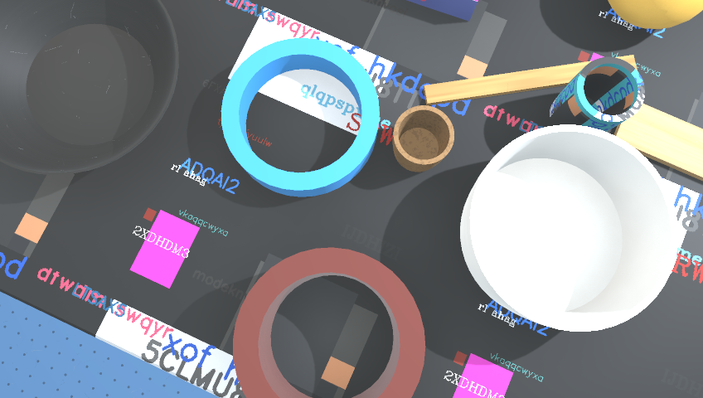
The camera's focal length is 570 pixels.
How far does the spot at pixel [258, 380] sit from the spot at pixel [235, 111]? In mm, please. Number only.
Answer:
159
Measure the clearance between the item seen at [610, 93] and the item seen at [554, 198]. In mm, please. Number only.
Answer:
6
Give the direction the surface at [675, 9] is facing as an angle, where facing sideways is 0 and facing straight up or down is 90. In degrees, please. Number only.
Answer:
22
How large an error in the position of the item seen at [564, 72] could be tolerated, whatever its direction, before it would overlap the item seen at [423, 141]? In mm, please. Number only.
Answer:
13
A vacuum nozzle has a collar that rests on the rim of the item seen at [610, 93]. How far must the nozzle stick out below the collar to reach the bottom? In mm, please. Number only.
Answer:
47
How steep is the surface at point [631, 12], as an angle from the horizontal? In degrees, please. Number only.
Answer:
87
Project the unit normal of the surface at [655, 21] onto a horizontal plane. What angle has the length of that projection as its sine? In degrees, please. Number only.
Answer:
90
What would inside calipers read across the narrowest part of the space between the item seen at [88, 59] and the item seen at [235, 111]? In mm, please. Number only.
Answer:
29
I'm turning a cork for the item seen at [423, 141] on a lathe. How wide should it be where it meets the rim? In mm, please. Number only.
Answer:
31
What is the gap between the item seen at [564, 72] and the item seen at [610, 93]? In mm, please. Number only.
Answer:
4
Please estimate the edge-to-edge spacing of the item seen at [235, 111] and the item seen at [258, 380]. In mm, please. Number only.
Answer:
38
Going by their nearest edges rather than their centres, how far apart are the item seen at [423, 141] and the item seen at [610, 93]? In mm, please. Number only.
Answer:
70
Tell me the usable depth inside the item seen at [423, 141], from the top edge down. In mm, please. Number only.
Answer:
30
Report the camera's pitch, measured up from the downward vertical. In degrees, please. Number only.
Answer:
9
